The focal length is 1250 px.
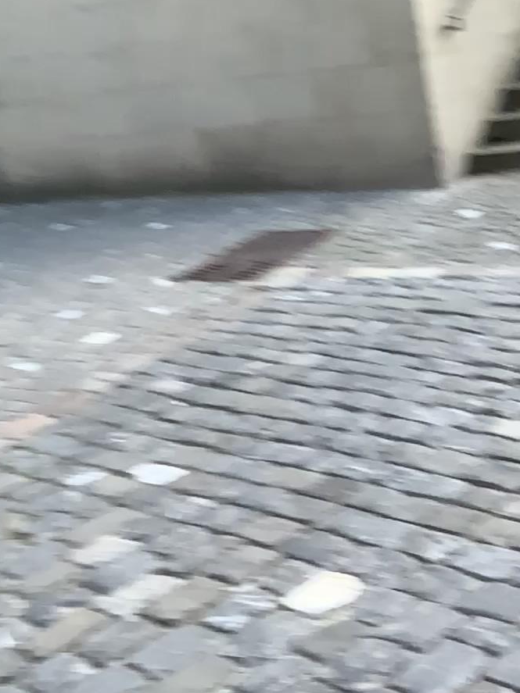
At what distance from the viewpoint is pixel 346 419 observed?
3819mm

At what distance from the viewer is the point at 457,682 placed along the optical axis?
2358mm

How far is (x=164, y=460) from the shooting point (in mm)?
3757

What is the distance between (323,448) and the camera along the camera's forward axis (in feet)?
11.9

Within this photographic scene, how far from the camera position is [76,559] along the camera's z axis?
3.16 m

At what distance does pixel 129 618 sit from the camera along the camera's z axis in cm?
282

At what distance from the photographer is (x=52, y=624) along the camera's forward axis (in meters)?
2.85

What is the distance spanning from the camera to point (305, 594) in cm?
279
